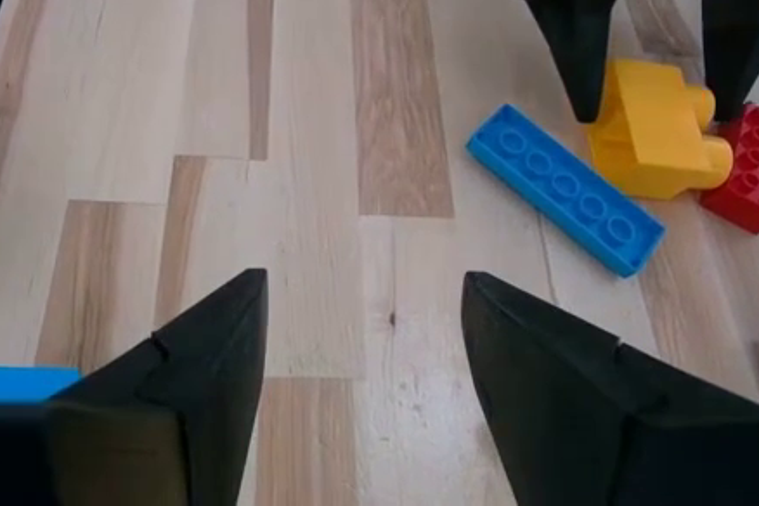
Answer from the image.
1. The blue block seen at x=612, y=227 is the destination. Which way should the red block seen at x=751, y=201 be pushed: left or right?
left
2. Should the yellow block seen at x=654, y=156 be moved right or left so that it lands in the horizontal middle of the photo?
left
